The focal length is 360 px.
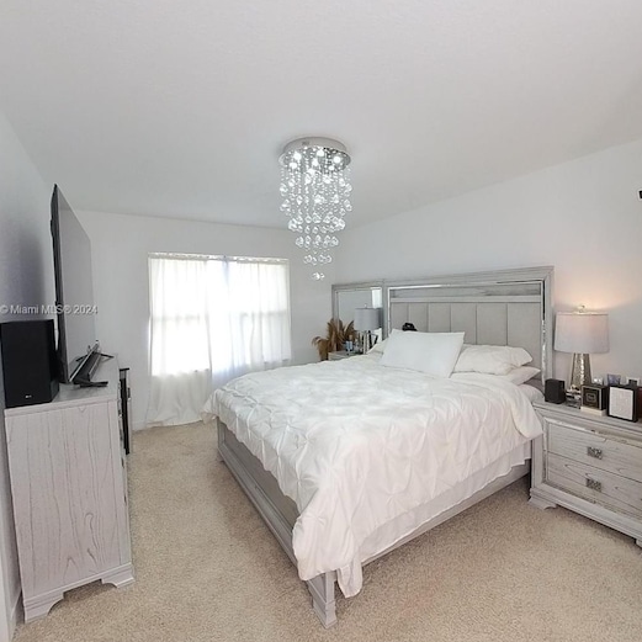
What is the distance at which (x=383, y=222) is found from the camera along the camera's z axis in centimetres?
459

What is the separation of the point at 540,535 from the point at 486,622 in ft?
2.73

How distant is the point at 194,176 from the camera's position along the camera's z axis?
2.98 meters

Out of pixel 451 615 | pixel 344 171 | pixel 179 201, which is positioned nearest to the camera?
pixel 451 615

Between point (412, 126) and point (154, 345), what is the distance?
3.69m

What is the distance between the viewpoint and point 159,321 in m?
4.36

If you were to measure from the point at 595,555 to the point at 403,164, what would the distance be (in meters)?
2.82

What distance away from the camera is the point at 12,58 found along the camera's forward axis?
1529mm

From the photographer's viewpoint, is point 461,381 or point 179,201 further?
point 179,201

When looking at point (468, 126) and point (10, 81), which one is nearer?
point (10, 81)

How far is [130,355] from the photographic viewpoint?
4.30 m

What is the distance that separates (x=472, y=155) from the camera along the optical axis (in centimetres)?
259

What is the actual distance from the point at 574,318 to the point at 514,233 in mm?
1069

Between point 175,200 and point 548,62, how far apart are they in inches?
128

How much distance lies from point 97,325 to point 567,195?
4795 mm

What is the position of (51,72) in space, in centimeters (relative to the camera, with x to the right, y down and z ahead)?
(-121, -112, 162)

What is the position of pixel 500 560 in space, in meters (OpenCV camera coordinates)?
(1.01, 1.33, 2.00)

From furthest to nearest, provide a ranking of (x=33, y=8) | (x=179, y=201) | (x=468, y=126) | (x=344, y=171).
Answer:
(x=179, y=201), (x=344, y=171), (x=468, y=126), (x=33, y=8)

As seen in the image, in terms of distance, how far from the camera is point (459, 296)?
3557 mm

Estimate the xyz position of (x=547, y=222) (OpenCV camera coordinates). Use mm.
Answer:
(1908, -831, 2886)

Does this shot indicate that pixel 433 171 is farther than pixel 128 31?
Yes

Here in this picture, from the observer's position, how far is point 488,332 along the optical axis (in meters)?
3.29

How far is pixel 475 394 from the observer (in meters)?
2.40
